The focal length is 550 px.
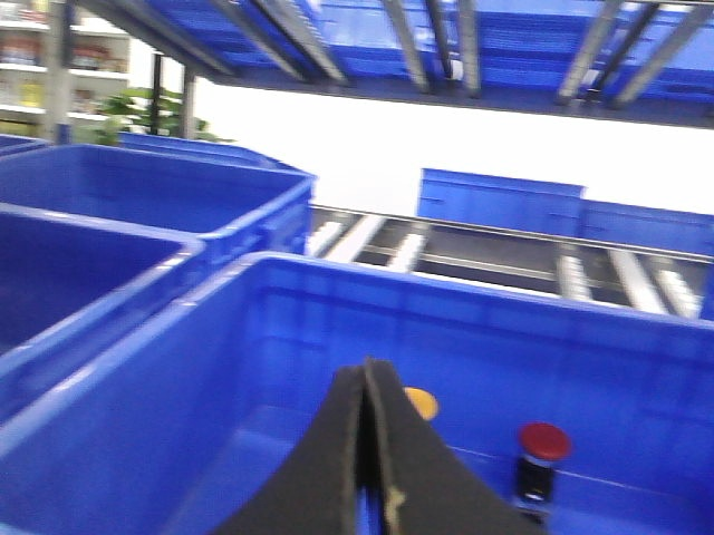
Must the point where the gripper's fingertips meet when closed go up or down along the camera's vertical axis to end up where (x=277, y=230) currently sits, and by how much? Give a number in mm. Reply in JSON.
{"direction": "up", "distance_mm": 61}

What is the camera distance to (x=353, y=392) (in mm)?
97

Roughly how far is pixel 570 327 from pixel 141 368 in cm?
31.7

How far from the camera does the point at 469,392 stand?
1.572 ft

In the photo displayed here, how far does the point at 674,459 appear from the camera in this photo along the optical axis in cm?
45.2

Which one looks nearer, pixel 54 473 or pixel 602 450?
pixel 54 473

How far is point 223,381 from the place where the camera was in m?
0.458

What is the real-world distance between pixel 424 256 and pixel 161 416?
0.824 metres

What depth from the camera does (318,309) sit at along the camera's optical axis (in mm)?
491

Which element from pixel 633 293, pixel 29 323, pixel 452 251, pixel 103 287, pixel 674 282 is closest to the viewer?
pixel 103 287

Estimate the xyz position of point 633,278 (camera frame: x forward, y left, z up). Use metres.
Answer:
(0.962, -0.486, -0.040)

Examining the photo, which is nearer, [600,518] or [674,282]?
[600,518]

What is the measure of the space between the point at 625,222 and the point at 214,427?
152.9cm

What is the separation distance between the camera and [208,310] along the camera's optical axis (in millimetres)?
412

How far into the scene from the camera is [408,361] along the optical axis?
48.4 cm

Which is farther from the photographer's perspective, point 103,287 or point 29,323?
point 29,323

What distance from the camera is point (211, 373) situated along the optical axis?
0.432 metres

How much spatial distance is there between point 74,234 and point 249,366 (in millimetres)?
212

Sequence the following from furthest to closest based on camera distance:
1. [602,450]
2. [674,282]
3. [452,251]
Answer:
[452,251]
[674,282]
[602,450]

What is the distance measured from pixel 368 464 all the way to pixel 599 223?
172.9 cm

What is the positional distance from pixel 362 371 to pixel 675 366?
0.407 metres

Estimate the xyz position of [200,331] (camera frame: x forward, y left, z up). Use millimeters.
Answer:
(406, 113, -57)

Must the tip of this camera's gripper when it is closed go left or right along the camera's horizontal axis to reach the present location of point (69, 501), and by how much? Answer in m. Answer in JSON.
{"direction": "left", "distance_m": 0.154}

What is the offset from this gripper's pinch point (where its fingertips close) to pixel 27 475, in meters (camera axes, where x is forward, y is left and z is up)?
(0.147, 0.158, -0.073)

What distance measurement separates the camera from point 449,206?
1.471 meters

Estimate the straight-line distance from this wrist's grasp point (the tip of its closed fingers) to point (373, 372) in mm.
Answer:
13

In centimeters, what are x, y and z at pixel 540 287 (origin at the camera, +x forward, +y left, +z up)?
(103.8, -35.2, -6.1)
